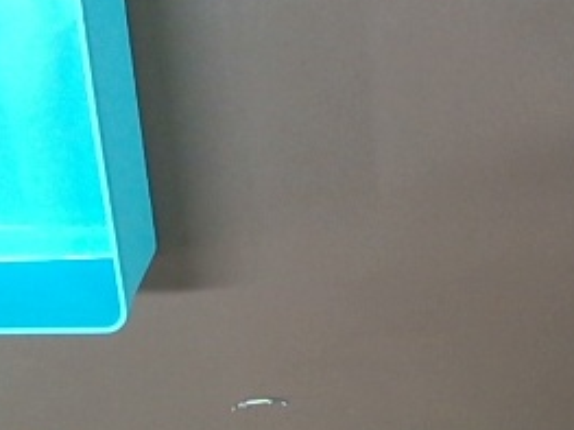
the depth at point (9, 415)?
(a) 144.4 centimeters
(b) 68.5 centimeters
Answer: b
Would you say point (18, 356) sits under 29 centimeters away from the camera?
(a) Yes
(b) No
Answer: b
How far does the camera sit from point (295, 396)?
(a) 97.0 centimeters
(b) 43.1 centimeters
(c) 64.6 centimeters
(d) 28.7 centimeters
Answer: c
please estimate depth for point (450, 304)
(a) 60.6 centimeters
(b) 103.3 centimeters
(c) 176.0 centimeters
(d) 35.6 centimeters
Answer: a
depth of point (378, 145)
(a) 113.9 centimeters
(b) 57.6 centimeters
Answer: b
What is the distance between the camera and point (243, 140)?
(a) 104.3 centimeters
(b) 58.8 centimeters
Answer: b
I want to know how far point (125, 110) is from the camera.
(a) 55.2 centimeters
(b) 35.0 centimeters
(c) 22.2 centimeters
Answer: a
